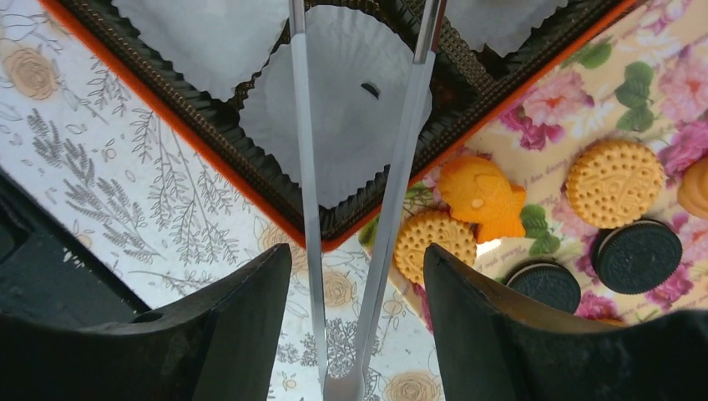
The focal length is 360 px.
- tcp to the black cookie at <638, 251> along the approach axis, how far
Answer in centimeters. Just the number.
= 3
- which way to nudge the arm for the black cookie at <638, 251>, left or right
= right
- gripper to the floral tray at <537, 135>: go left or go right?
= right
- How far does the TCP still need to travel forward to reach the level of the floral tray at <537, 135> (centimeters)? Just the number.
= 7
